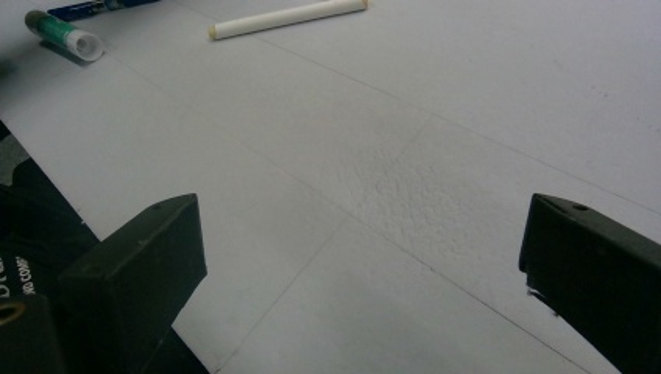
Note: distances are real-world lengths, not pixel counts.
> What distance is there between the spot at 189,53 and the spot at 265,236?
20.6 cm
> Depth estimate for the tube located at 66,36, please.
31.2 cm
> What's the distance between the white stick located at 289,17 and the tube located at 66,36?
20.8 cm
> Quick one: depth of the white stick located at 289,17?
30.7 cm
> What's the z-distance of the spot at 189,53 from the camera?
31.0 cm
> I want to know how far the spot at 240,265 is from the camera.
19.6 cm
